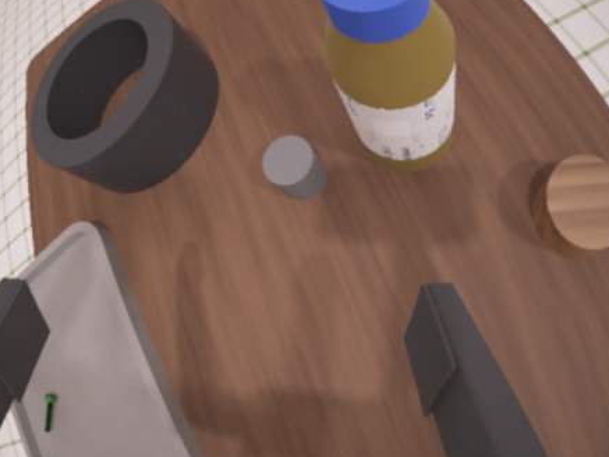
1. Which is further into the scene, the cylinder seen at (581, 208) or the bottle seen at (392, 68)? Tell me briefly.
I think the cylinder.
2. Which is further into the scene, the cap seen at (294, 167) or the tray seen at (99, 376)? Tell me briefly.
I think the tray.
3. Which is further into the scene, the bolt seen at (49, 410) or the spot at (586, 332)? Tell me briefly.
I think the bolt seen at (49, 410).
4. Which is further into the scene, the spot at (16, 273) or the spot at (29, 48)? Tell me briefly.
I think the spot at (29, 48).
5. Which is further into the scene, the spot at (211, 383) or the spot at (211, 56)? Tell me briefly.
I think the spot at (211, 56).
